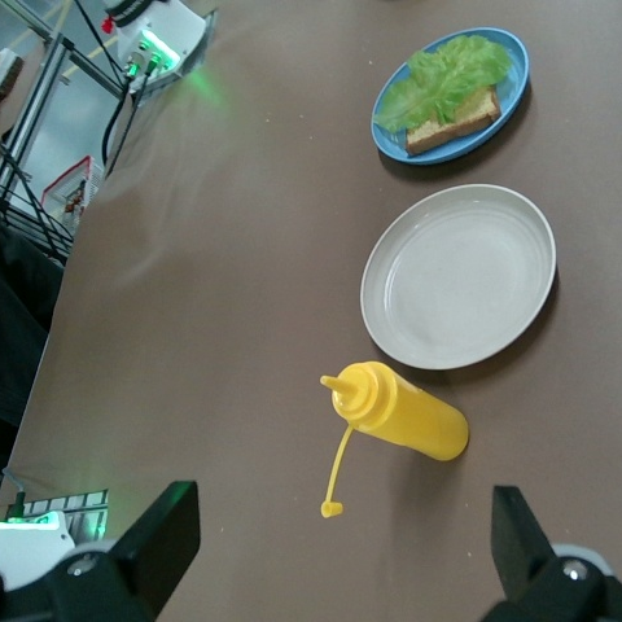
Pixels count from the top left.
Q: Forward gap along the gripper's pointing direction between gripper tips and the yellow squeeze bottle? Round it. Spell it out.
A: Fourteen centimetres
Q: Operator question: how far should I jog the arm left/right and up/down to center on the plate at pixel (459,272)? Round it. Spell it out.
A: Right nine centimetres and up six centimetres
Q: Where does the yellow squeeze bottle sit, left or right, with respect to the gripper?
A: Right
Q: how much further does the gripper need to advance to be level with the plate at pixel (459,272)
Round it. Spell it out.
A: Thirty-four centimetres
